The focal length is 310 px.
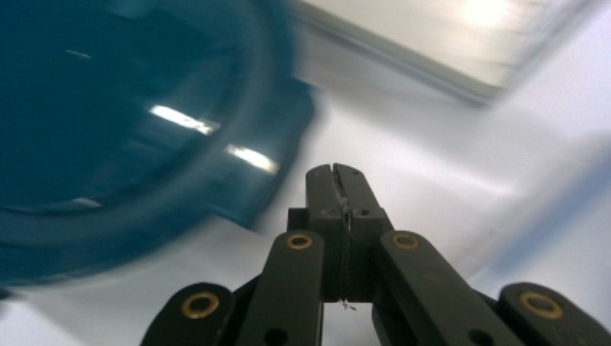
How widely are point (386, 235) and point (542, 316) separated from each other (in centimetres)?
3.2

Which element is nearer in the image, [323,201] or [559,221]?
[323,201]

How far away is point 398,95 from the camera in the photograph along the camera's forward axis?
0.593 feet

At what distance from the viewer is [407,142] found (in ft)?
0.563

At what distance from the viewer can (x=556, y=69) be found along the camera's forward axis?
0.184 m

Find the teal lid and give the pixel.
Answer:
[130,130]

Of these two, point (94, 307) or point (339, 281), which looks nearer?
point (339, 281)

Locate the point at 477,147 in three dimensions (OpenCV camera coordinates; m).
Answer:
(0.095, -0.014, 0.170)

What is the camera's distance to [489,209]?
0.159 metres

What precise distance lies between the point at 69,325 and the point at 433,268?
164 mm

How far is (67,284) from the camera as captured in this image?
0.147 metres

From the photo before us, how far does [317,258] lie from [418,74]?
0.496 feet

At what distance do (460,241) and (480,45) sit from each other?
0.110 m

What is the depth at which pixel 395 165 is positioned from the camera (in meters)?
0.167

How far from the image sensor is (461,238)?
0.154 m

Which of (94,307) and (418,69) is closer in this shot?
(94,307)

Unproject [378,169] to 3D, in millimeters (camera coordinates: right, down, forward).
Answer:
(39, -2, 167)

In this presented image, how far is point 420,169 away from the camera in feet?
0.546
